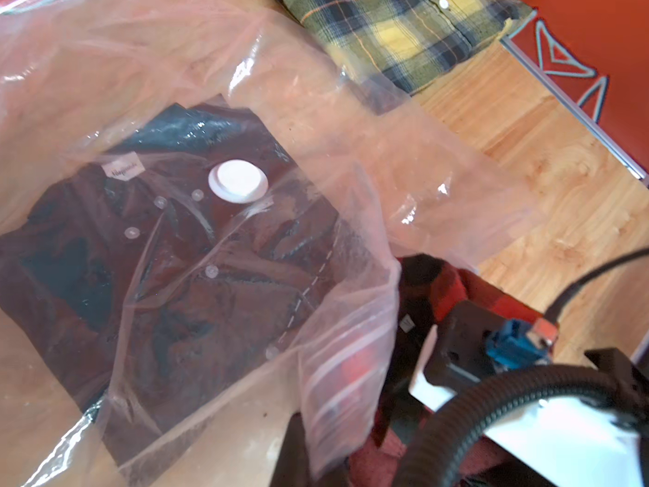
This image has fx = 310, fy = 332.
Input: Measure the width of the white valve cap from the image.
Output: 0.060 m, roughly.
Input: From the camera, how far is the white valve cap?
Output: Roughly 0.325 m from the viewpoint.
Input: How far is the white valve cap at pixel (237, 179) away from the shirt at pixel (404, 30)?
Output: Around 0.272 m, point to point.
